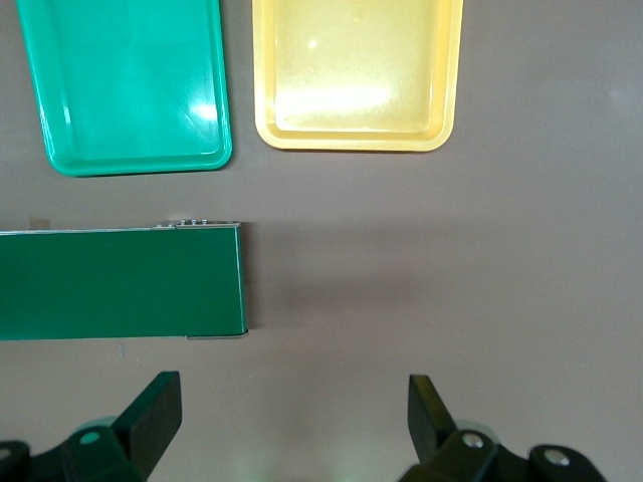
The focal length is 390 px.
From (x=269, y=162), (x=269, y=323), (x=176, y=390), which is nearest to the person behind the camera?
(x=176, y=390)

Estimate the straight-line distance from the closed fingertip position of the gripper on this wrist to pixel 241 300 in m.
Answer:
0.38

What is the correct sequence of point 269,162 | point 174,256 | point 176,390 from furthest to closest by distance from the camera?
point 269,162
point 174,256
point 176,390

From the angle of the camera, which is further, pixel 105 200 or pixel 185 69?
pixel 105 200

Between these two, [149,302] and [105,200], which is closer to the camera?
[149,302]

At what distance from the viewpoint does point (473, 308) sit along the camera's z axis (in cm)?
59.9

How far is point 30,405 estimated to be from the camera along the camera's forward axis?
0.63 metres

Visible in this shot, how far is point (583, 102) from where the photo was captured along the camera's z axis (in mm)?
536

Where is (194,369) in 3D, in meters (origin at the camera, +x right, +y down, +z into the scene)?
(-0.206, 0.201, 0.615)

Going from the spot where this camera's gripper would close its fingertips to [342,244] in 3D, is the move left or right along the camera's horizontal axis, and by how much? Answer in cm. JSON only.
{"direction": "right", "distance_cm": 3.7}

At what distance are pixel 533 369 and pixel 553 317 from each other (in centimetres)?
9.0

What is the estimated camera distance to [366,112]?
538 millimetres

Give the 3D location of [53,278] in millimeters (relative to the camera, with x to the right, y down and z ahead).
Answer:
(-358, 48, 510)

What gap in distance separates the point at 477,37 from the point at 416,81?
0.322ft

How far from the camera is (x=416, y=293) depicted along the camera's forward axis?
59.2cm

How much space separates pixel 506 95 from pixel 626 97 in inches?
6.59

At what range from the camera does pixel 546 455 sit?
3.80 inches

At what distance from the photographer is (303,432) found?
2.107ft

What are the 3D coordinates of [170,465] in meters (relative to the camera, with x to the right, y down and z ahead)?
(-0.261, 0.378, 0.654)

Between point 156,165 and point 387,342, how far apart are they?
42.9 centimetres

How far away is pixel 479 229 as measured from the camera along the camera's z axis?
0.57 m

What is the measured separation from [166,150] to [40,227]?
0.735 ft

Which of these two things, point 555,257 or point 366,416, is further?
point 366,416

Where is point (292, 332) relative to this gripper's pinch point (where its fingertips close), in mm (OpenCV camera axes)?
(-38, 80, 440)

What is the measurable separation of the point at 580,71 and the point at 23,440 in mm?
1024

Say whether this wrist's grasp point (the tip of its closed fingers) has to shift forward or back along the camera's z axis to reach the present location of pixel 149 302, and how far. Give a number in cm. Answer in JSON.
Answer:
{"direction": "forward", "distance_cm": 35.6}

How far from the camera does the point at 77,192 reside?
0.56 metres
